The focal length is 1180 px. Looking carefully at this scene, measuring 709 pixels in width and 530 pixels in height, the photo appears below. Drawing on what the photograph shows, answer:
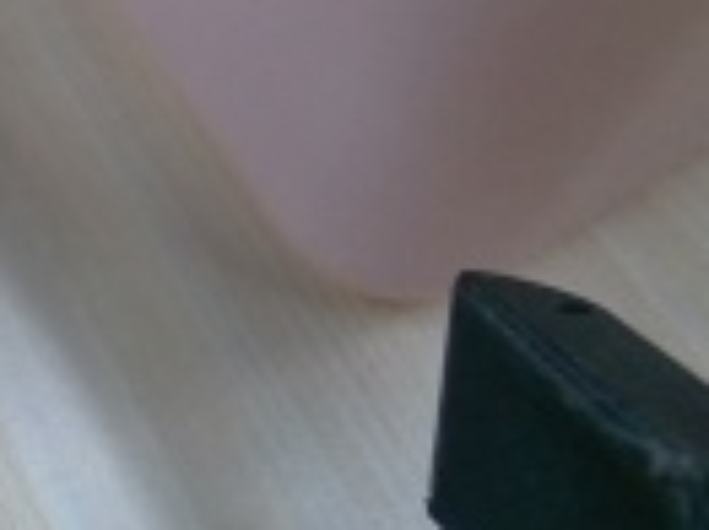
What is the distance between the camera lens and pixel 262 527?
6.70 inches

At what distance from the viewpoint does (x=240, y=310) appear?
18.1cm

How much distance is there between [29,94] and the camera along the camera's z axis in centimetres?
19.0

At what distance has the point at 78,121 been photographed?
189 mm

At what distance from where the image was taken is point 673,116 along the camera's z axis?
6.44 inches

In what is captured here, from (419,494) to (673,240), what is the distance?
5.6 cm

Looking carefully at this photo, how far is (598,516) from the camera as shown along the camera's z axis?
0.274 ft

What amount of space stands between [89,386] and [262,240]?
0.04m

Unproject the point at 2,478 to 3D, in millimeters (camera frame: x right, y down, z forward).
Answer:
(-51, 32, 167)

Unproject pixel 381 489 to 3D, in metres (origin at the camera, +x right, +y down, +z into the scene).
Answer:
(0.003, 0.032, 0.175)

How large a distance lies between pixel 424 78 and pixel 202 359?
0.06 meters

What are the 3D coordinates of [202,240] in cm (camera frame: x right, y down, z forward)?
(-2.4, -0.4, 18.5)

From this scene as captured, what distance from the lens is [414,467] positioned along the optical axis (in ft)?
0.58

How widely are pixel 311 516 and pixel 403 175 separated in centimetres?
5.2

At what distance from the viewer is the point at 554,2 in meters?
0.12

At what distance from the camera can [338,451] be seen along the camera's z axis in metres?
0.18

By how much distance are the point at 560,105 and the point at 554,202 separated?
3.1 cm
